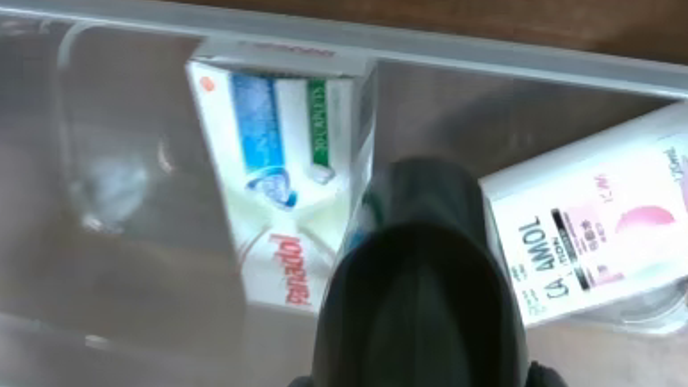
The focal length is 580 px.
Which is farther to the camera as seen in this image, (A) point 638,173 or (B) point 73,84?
(B) point 73,84

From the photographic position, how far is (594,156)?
0.192 meters

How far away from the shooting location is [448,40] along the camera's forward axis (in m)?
0.220

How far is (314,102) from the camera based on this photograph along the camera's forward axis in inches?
6.84

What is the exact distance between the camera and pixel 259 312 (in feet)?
0.960

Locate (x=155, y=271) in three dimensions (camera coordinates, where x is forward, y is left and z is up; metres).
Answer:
(0.298, 0.093, -0.039)

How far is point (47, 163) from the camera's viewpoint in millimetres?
292

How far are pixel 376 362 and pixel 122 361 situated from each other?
0.280 metres

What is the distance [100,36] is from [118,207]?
8.1cm

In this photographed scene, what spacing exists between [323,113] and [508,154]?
9.1 cm

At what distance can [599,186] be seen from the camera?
0.190 m

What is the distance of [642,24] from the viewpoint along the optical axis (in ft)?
0.660

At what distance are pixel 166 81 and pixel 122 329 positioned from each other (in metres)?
0.140

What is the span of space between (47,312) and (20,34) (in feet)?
0.485

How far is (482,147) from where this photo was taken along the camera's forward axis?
0.758ft

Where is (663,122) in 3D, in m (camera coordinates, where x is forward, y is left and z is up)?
(0.185, -0.108, 0.024)

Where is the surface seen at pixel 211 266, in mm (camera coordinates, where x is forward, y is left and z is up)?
(289, 64, -36)

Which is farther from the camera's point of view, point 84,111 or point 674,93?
point 84,111

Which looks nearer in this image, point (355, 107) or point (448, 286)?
point (448, 286)

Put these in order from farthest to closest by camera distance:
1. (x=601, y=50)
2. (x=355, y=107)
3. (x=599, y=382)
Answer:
(x=599, y=382) → (x=601, y=50) → (x=355, y=107)

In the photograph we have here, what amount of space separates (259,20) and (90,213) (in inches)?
5.29

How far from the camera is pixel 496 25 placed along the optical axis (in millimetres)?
215

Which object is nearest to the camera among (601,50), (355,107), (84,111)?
(355,107)
